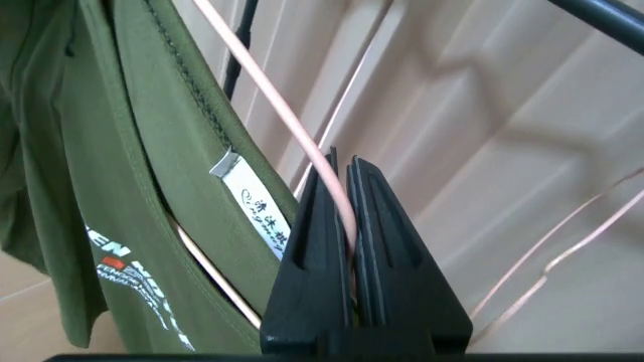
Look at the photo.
> Under 890 mm from the camera, point [534, 191]?
yes
> the depth at point [502, 131]? A rough figure will do.
497 mm
> Estimate the distance from the camera to point [569, 320]. A rough figure will do.
541 mm
> What's the range from the camera to point [565, 235]? A rough figure will do.
497 mm
> Guess how far point [467, 245] is from the lens. A rough figure will do.
610 mm
> distance from camera to point [414, 203]? A rough figure will do.
653 mm
> Does point [415, 124] sit beyond the 300 mm mark from the camera?
yes
> What is the true 3D distance from point [534, 191] to point [414, 203]? A rough figure will do.
213 mm
